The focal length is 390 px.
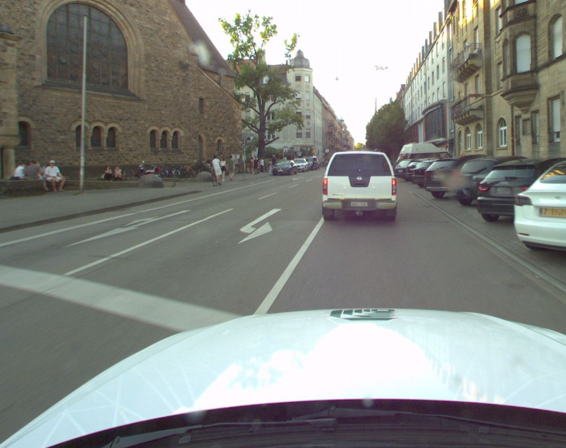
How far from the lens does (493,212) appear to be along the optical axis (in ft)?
26.7

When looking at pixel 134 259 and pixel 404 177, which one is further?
pixel 404 177

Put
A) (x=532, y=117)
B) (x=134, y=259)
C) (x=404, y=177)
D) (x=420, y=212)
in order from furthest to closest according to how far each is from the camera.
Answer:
(x=404, y=177), (x=532, y=117), (x=420, y=212), (x=134, y=259)

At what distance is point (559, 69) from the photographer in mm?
15040

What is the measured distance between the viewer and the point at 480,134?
2706 cm

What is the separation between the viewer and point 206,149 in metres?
37.9

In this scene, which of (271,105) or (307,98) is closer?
(271,105)

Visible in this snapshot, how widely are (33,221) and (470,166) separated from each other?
12131 millimetres

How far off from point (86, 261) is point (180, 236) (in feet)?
6.31

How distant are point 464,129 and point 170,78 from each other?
81.1 ft

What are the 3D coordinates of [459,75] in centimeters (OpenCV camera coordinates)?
(1465, -1203, 2948)

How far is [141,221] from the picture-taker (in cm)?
1104

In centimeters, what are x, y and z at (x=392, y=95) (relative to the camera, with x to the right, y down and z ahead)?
(2121, -2440, 7192)

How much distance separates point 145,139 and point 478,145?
25565 millimetres

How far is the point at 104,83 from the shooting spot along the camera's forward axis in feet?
97.4

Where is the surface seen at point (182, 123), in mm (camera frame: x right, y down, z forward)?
(-8112, -8381, 34308)

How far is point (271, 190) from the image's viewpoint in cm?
2037

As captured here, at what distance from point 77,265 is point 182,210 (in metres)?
6.27

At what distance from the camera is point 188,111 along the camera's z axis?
3463cm

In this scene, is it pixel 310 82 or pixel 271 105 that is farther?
pixel 310 82

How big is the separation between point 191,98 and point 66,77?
933 centimetres

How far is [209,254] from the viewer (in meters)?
7.00

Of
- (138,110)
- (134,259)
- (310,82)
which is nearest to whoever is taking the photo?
(134,259)
